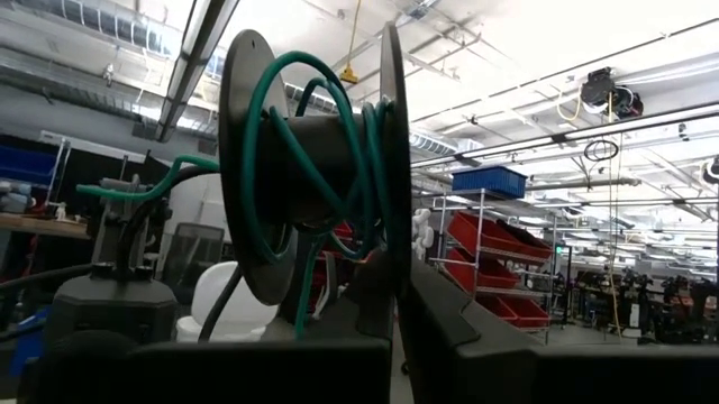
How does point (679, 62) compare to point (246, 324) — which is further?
point (679, 62)

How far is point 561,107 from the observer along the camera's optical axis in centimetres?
397.3

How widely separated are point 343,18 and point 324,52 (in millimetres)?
499

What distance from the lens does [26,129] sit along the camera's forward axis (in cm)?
436.6

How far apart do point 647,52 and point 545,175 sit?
2.200 m

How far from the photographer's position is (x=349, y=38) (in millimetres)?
3468

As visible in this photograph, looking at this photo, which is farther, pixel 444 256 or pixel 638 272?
pixel 638 272

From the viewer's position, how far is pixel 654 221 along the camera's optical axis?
16.467 feet

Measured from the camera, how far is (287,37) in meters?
3.578

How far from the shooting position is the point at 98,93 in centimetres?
443.9

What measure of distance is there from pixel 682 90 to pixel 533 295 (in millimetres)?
2346

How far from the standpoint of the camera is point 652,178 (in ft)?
15.538

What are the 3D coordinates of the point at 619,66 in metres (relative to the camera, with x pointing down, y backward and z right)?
(-1.274, -3.332, 2.395)

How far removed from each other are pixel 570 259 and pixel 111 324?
6204mm

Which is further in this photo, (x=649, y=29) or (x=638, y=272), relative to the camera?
(x=638, y=272)

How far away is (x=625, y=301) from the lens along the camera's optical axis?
5233 millimetres

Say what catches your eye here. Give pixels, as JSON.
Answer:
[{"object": "black spool", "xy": [326, 143]}]

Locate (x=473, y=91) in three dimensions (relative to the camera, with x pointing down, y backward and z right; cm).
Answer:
(-127.1, -408.4, 126.6)
